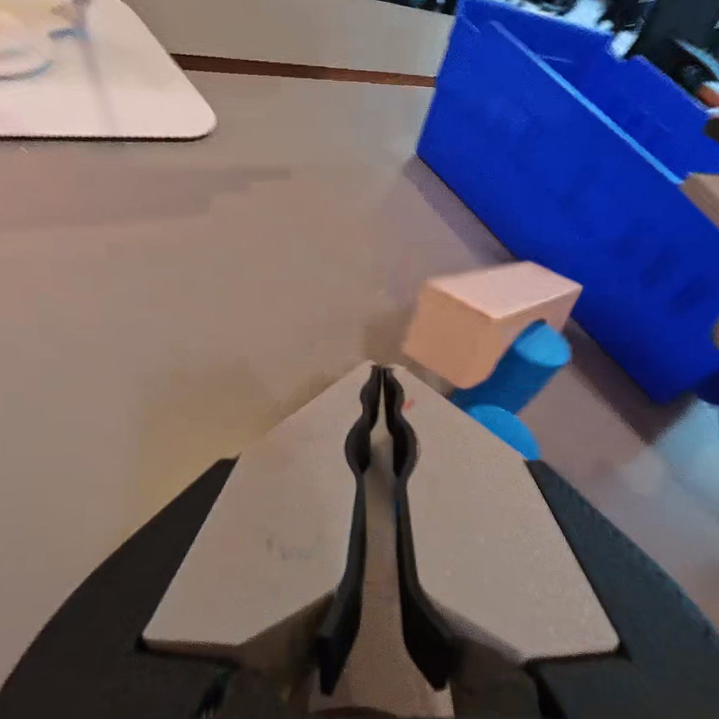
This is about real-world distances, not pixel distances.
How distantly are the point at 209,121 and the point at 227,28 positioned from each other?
0.156 metres

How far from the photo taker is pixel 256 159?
0.330 metres

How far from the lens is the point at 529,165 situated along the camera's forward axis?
0.336 meters

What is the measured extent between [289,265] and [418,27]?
1.615 ft

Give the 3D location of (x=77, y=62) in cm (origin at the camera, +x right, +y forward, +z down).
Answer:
(-16.1, 32.1, -16.9)

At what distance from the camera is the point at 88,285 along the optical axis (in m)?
0.224

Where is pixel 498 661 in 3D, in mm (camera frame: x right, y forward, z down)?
(18, 59, 39)

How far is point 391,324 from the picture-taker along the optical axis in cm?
27.5

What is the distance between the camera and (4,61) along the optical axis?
28.8cm

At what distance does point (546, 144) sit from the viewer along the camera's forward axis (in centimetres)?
32.1

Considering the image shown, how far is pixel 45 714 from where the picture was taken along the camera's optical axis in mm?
55

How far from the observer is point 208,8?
44.4 centimetres

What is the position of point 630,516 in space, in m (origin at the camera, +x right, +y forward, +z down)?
(0.140, 0.242, 0.081)

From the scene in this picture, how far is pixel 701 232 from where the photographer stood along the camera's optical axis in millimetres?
263

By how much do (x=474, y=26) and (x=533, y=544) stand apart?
39.1cm
